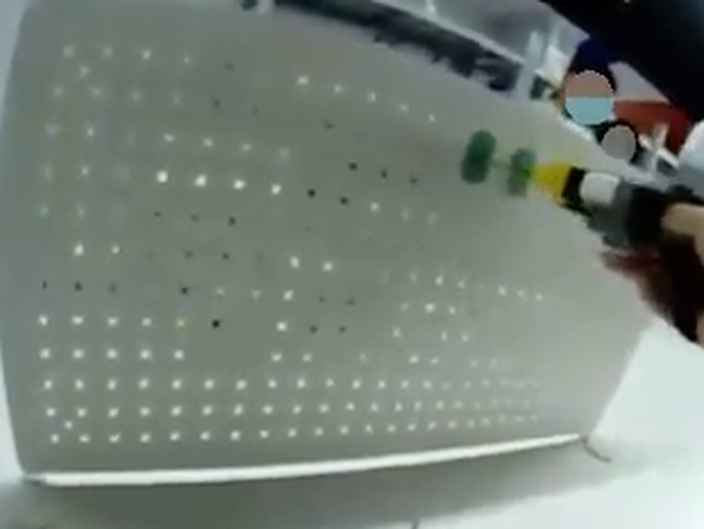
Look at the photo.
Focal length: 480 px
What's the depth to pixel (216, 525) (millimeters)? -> 335 millimeters
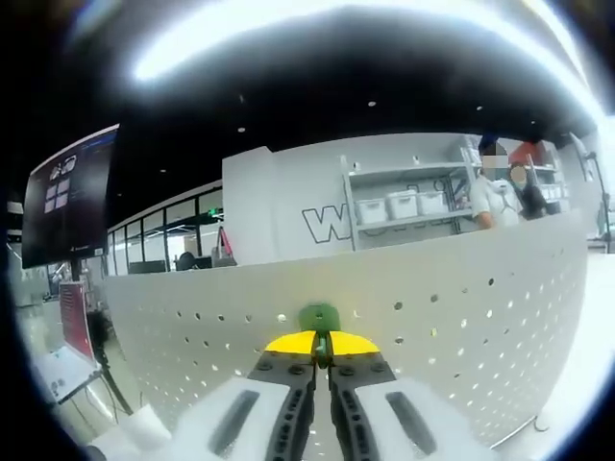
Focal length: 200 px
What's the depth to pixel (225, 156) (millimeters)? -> 2710 millimeters
